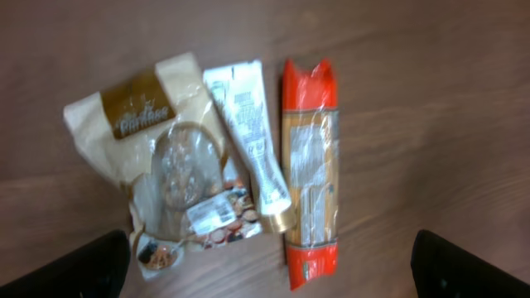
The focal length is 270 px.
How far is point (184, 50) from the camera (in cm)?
32.5
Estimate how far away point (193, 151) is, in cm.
32.5
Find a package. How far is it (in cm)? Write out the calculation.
Location: (310, 124)
Edges: (310, 72), (310, 279)
Size in the image = 279 - 72 = 207 px
Real size ≈ 27.2 cm
Depth = focal length × real size / size in the image = 270 × 27.2 / 207 = 35.5 cm
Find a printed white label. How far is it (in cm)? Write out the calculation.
Location: (210, 214)
Edges: (191, 224), (231, 205)
Size in the image = √((231 - 191)² + (224 - 205)²) = 44 px
Real size ≈ 5.2 cm
Depth = focal length × real size / size in the image = 270 × 5.2 / 44 = 31.9 cm
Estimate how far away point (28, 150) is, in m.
0.290
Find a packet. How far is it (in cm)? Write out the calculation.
Location: (234, 81)
Edges: (231, 65), (267, 231)
Size in the image = √((267 - 231)² + (231 - 65)²) = 170 px
Real size ≈ 20.9 cm
Depth = focal length × real size / size in the image = 270 × 20.9 / 170 = 33.2 cm
